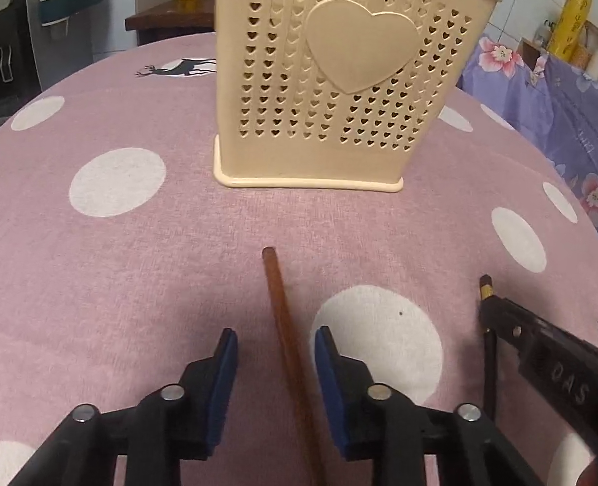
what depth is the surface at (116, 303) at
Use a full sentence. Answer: The distance between the lens and the surface at (116, 303) is 12.6 cm.
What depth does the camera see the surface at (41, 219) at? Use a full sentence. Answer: The camera sees the surface at (41, 219) at a depth of 14.3 cm.
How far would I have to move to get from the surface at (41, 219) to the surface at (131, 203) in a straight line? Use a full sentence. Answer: Measured point to point, the surface at (41, 219) and the surface at (131, 203) are 6.7 cm apart.
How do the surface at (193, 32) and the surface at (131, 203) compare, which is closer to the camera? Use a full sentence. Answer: Weighing the surface at (193, 32) against the surface at (131, 203) for camera distance, the nearer is the surface at (131, 203).
